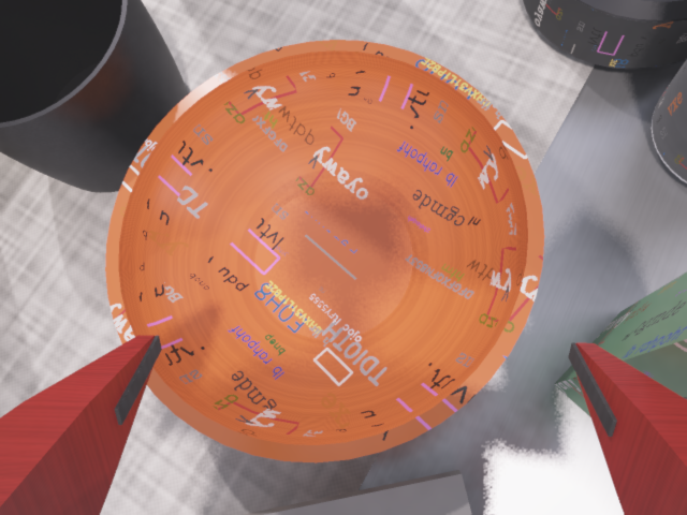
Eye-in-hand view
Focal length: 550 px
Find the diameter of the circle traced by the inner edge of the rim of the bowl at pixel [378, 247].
Roughly 0.130 meters.

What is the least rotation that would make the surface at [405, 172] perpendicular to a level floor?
Roughly 55°.

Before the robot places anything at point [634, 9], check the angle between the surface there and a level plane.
Roughly 45°.

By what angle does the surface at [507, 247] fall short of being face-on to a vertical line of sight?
Roughly 55°.

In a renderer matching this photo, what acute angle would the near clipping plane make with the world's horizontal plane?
Roughly 19°.

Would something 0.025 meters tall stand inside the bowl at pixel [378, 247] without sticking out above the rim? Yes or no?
Yes.

